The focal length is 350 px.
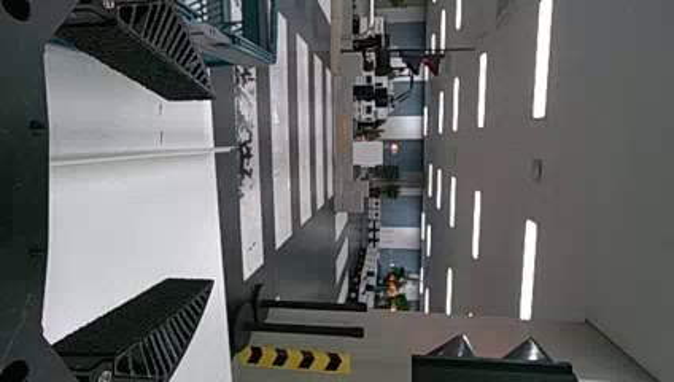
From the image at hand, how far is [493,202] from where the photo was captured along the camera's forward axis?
532.4 centimetres

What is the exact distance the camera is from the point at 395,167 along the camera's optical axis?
43.153 ft

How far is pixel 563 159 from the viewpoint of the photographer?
323.7 cm

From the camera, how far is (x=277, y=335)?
8.609 ft

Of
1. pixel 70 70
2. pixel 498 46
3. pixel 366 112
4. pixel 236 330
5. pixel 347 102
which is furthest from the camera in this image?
pixel 366 112

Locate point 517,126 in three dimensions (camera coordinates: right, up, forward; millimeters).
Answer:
(2315, 808, 4407)

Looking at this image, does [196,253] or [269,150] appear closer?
[196,253]

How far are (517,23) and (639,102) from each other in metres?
2.702

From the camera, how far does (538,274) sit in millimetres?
3711

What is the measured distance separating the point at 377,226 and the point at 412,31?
737.2 centimetres

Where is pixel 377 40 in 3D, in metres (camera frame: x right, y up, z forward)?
(0.970, 3.585, 8.279)

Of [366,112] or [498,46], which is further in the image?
[366,112]

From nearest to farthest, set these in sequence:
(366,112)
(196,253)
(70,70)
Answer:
(70,70)
(196,253)
(366,112)

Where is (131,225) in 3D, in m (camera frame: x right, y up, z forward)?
(-0.244, -0.042, 0.406)

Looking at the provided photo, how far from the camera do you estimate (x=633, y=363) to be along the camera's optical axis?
2.246 meters

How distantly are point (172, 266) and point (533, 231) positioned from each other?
4.174 metres

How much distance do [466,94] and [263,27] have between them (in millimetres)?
7480

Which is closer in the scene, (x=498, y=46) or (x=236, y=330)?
(x=236, y=330)

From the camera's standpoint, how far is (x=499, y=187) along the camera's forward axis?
5.057 m

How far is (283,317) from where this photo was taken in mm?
3055

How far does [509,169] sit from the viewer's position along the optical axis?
184.11 inches

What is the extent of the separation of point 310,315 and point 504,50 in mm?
4481

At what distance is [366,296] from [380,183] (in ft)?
17.173
